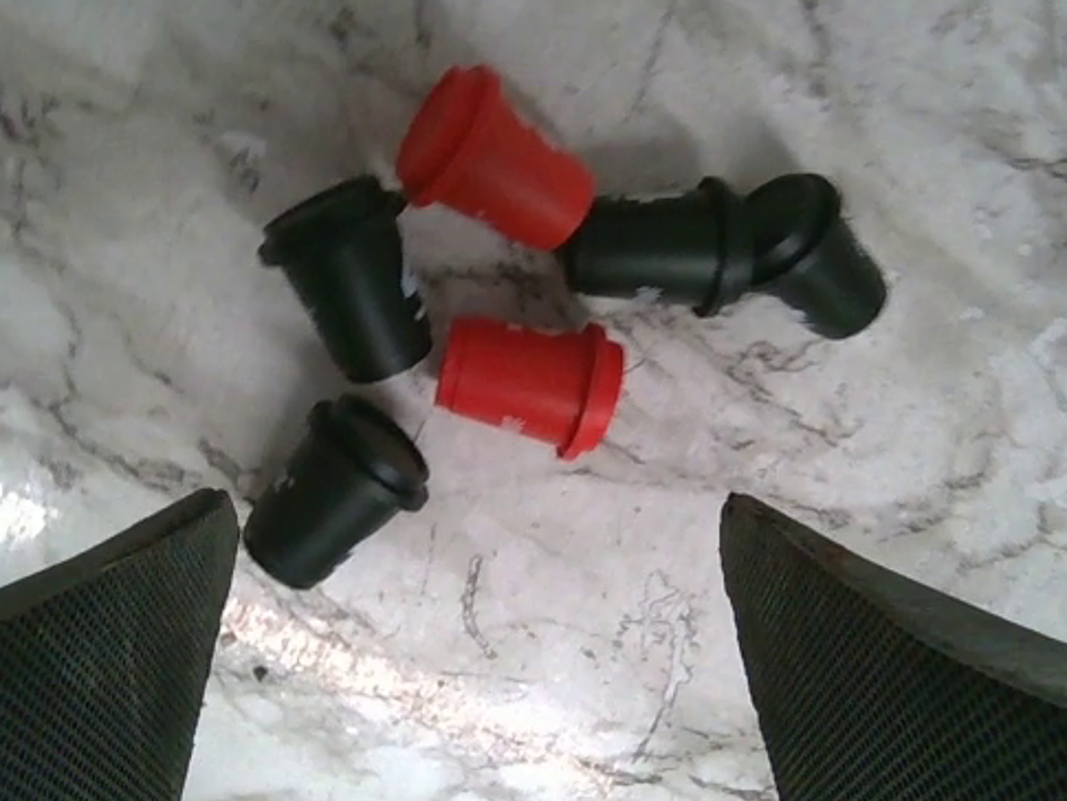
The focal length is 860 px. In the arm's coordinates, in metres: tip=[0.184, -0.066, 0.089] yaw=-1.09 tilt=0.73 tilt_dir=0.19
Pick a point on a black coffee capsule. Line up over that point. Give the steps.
Black coffee capsule: pixel (355, 469)
Where the gripper would land: (393, 435)
Error right in the picture ≈ -0.011 m
Error up in the picture ≈ -0.004 m
Picture right, in the arm's axes = (cos(yaw), sin(yaw)) = (cos(-1.09), sin(-1.09)) = (0.462, -0.887)
Picture up, in the arm's axes = (-sin(yaw), cos(yaw)) = (0.887, 0.462)
Move = error right * picture right + error up * picture up = -0.011 * (0.462, -0.887) + (-0.004) * (0.887, 0.462) = (-0.009, 0.008) m
New position = tip + move = (0.184, -0.066) + (-0.009, 0.008) = (0.175, -0.058) m
Distance to move = sqrt((-0.009)^2 + 0.008^2) = 0.012 m
Lined up before the move (within 0.02 m)? 0.012 < 0.02, so yes
